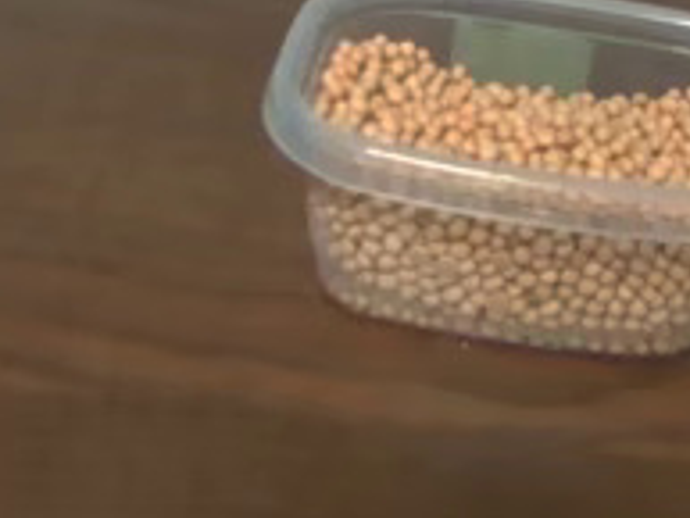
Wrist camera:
What distance is there between the spot at pixel column 373, row 205 and the spot at pixel column 598, row 144, in inches? Round it. Digits only. -> 3
From the camera, how far is the spot at pixel column 605, row 248, in inches? Round it. Digits only. -> 12
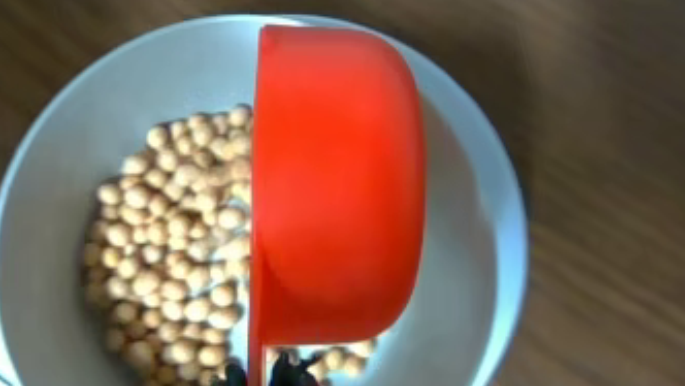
What distance is there between the spot at pixel column 675, row 364 and the spot at pixel column 382, row 126, in inches? Round it. Digits only. -> 8
From the camera, how far is the spot at pixel column 584, row 27, in inches? Round it. Digits only. -> 10
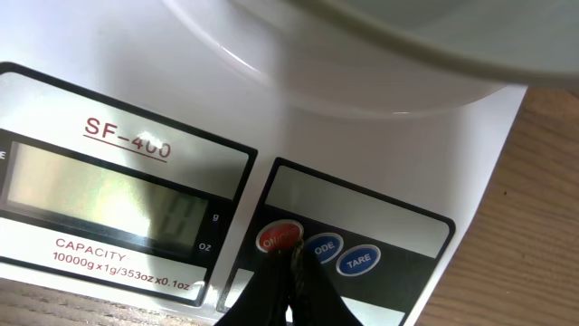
What distance is there between the spot at pixel column 107, row 142 and the spot at pixel column 354, row 106, in inches? Round it. Digits only. -> 3
From the camera, how far is the spot at pixel column 202, row 58, in inches? Round it. Digits only. -> 3
